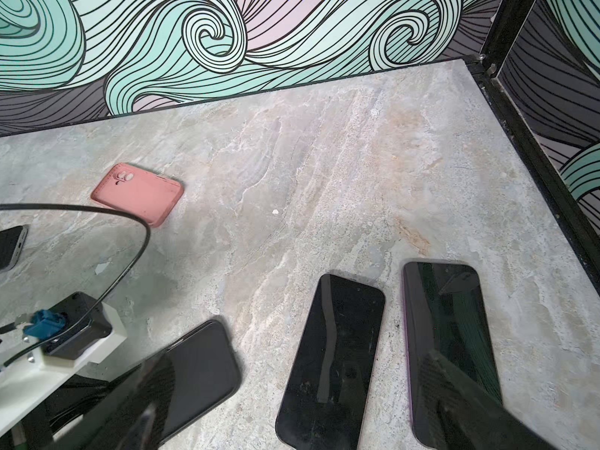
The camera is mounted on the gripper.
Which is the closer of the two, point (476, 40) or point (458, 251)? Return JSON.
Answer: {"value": "point (458, 251)"}
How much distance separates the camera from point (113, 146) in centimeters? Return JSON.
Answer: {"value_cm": 46}
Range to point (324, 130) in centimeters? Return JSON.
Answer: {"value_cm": 40}
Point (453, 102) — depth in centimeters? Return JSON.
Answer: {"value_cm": 39}
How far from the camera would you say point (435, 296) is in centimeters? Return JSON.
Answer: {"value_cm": 25}
